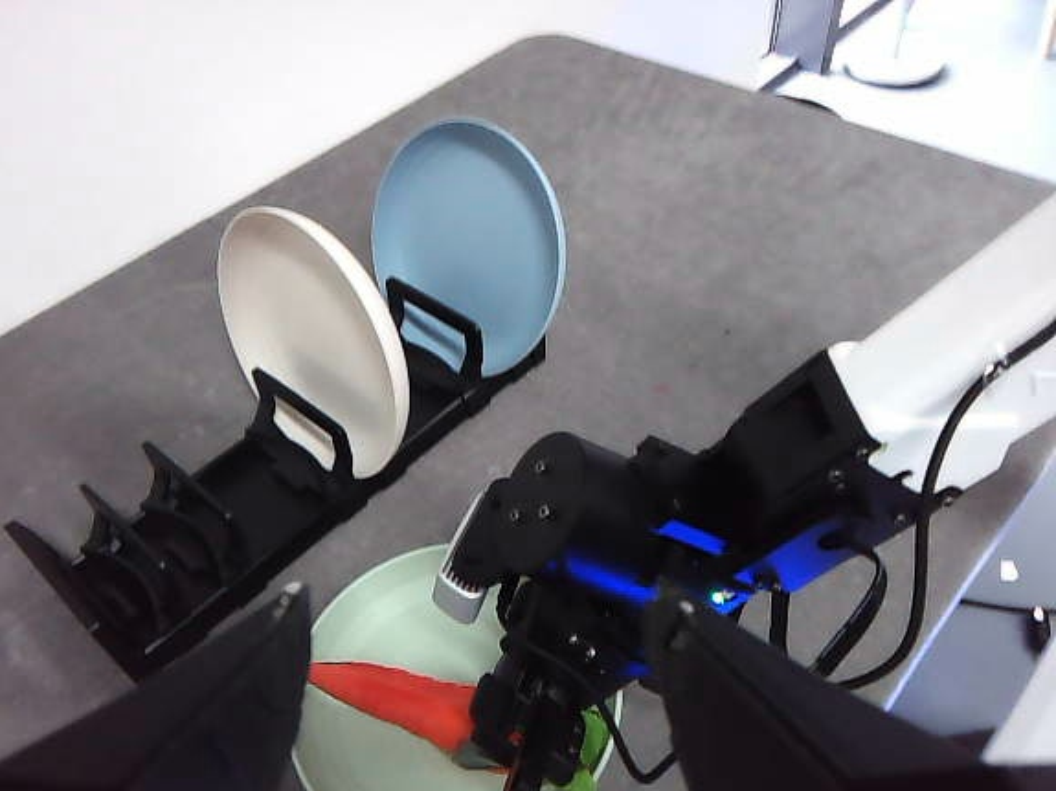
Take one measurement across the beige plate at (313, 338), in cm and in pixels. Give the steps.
Real size: about 19.9 cm
Edge pixels: (240, 211), (388, 463)
Size in the image = sqrt((388 - 240)^2 + (463 - 211)^2) = 292 px
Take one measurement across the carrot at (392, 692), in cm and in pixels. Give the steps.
Real size: about 3.4 cm
Edge pixels: (386, 722), (398, 666)
Size in the image = sqrt((398 - 386)^2 + (722 - 666)^2) = 57 px
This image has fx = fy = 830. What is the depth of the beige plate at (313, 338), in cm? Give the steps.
Depth = focal length * real size / size in the image = 830 * 19.9 / 292 = 56.6 cm
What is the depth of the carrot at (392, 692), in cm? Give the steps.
Depth = focal length * real size / size in the image = 830 * 3.4 / 57 = 49.5 cm
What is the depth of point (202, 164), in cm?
88.6
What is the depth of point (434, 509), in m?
0.62
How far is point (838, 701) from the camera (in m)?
0.09
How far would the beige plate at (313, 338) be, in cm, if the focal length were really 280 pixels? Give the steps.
Depth = focal length * real size / size in the image = 280 * 19.9 / 292 = 19.1 cm
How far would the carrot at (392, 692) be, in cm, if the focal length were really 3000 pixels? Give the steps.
Depth = focal length * real size / size in the image = 3000 * 3.4 / 57 = 178.9 cm
